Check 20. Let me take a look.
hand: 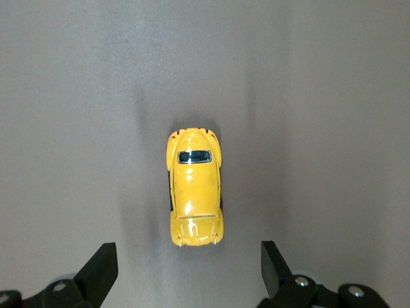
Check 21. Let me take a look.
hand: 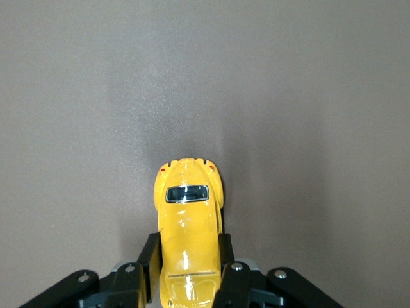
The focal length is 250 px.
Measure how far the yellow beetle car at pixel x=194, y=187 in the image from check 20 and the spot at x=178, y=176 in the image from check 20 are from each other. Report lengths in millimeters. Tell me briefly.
It's about 16 millimeters.
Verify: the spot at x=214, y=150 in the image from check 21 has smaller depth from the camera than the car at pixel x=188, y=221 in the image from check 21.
Nope.
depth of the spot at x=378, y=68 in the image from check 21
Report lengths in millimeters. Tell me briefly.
Depth: 184 millimeters.
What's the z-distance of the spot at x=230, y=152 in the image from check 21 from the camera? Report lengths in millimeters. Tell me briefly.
Roughly 183 millimeters.
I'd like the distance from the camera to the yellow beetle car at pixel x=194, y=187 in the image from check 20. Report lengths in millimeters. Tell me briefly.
It's about 204 millimeters away.
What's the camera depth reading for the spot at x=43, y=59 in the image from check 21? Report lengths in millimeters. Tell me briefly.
I'd estimate 178 millimeters.
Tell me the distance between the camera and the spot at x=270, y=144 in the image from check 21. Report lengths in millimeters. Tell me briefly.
About 183 millimeters from the camera.
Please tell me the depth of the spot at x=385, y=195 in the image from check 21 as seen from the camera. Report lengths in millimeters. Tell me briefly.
It's 186 millimeters away.
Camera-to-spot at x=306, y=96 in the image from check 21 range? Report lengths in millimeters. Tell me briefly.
Its depth is about 183 millimeters.
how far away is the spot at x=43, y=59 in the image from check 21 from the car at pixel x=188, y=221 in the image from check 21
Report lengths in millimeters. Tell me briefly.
Around 156 millimeters, point to point.
